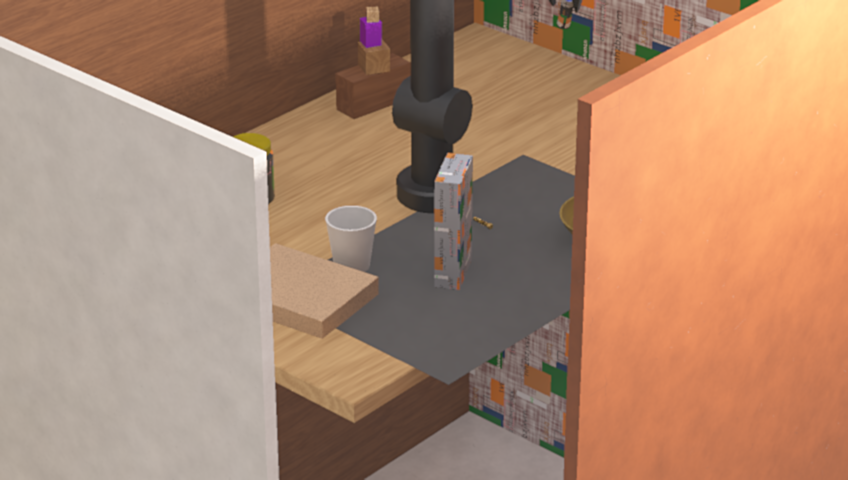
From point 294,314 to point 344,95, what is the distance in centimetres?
66.1

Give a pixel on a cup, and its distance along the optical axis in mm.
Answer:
[351,236], 3215 mm

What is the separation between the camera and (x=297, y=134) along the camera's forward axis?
3640mm

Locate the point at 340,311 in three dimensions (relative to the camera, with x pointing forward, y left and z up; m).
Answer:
(3.130, 0.115, -0.099)

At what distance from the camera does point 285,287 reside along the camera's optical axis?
10.402 ft

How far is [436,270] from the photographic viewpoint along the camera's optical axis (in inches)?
126.50

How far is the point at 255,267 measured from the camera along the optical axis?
2.713m

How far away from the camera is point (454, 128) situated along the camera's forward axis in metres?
3.363

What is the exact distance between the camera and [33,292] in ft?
10.066

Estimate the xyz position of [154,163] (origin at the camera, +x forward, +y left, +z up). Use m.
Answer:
(2.770, 0.329, 0.093)

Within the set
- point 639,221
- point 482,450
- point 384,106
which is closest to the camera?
point 639,221

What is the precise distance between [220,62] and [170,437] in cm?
78.4

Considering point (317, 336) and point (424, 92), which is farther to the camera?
point (424, 92)

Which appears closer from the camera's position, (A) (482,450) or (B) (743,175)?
(B) (743,175)

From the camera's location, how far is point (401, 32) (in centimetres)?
386.8

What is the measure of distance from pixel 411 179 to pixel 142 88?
1.410ft

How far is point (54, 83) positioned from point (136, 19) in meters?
0.544

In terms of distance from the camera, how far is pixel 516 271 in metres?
3.266
